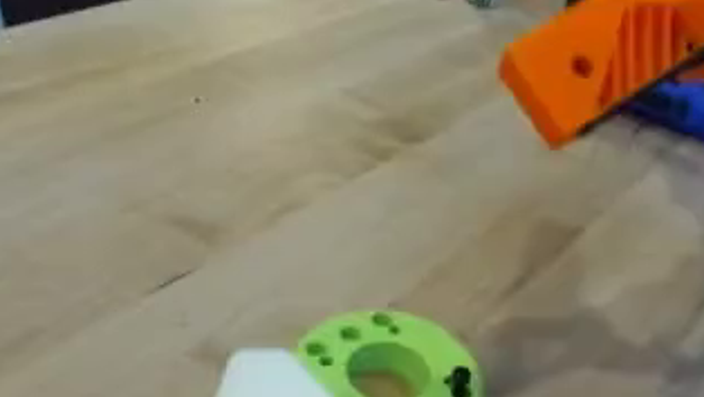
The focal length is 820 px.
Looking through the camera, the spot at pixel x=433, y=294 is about 44.6 centimeters away.
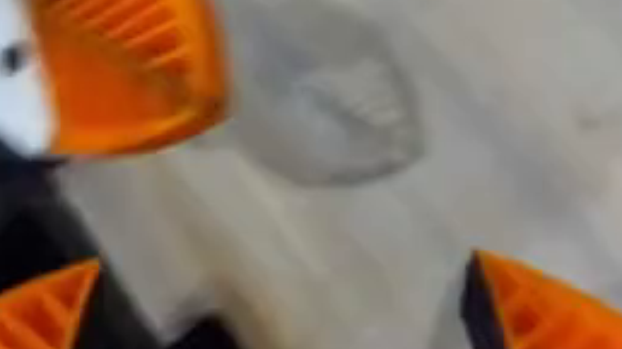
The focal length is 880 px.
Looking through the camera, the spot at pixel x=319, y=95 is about 44.0 centimeters away.
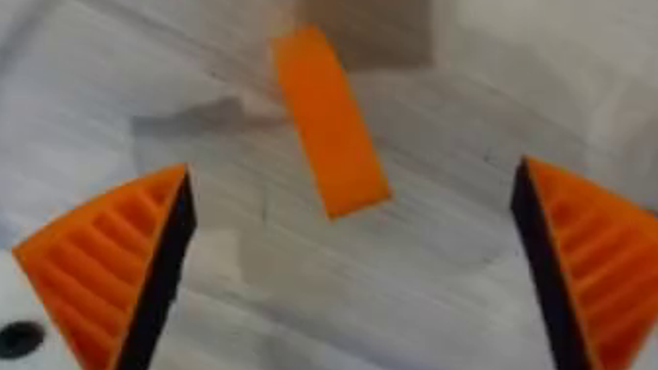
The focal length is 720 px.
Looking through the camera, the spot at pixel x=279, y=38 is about 26.5 centimeters away.
